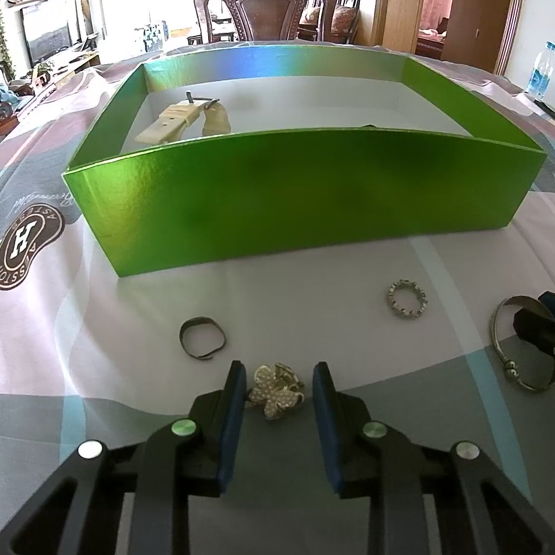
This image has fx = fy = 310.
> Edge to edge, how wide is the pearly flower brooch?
2.3 cm
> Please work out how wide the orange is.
This photo doesn't show any orange.
